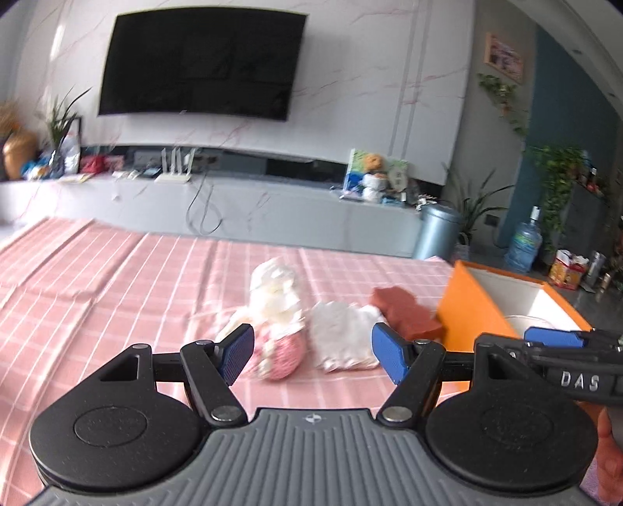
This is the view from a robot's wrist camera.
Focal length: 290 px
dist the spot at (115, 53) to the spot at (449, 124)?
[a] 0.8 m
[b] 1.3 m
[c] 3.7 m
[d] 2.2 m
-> [d] 2.2 m
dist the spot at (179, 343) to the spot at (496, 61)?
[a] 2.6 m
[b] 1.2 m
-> [a] 2.6 m
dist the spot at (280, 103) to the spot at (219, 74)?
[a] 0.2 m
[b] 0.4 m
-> [b] 0.4 m
